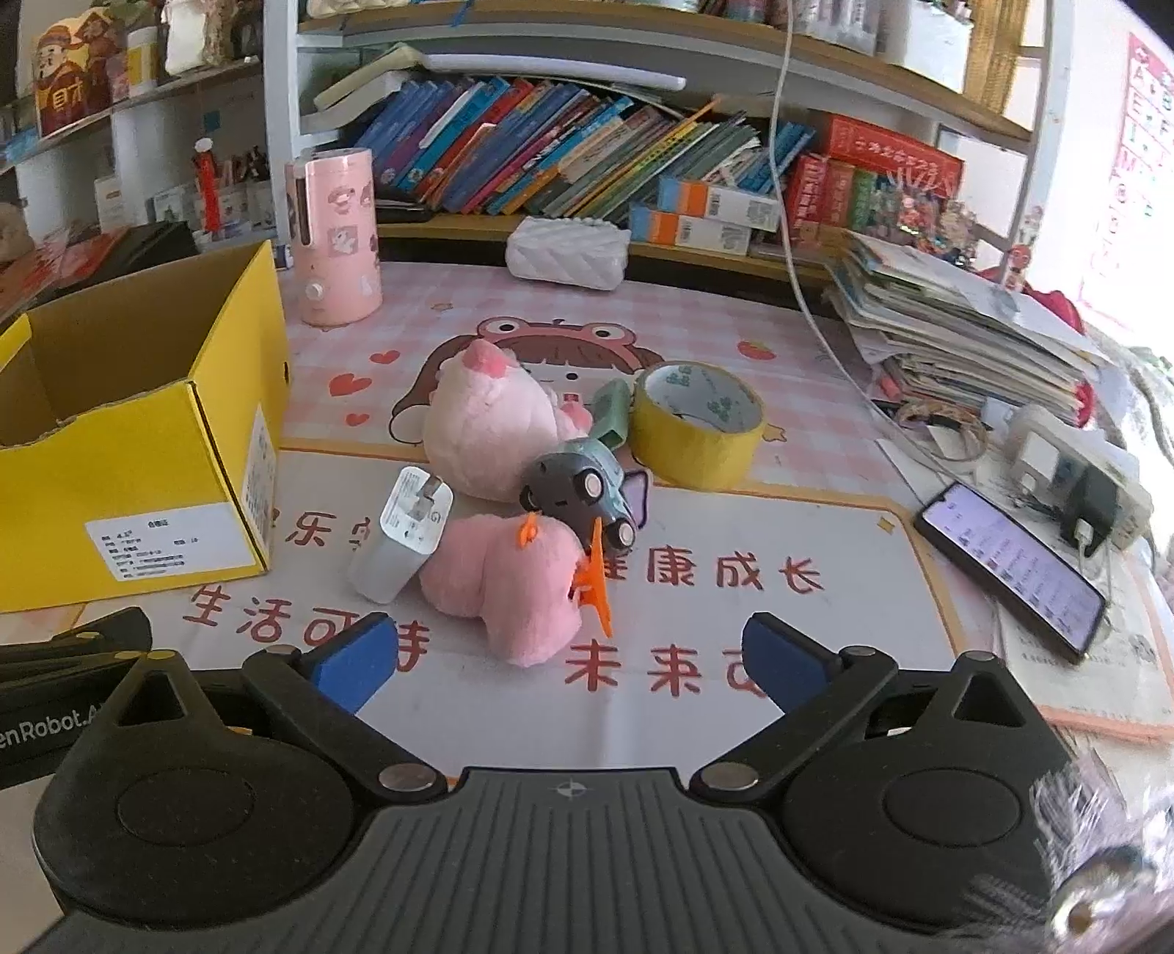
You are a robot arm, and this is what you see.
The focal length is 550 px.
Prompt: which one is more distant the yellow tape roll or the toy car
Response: Farther: the yellow tape roll

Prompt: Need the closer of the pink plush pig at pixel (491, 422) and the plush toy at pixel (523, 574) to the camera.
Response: The plush toy, by the look of it.

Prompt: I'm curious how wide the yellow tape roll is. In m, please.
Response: It's about 0.080 meters across.

